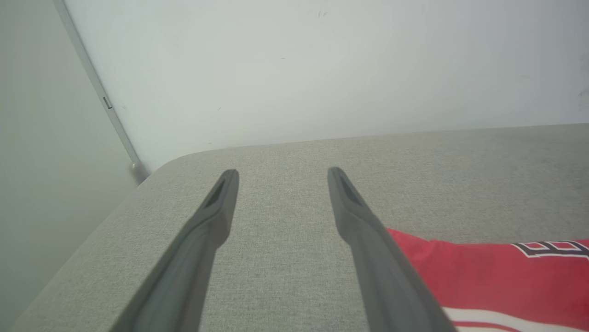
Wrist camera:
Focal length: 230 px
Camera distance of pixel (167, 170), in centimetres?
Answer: 48.2 cm or so.
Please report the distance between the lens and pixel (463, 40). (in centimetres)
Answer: I'd estimate 55.1 cm.
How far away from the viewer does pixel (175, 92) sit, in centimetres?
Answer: Looks like 66.5 cm.
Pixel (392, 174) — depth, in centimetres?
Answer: 34.7 cm, roughly.
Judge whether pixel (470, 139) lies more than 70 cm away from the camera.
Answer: nope
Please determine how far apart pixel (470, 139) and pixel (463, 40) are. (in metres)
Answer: Just about 0.301 m.
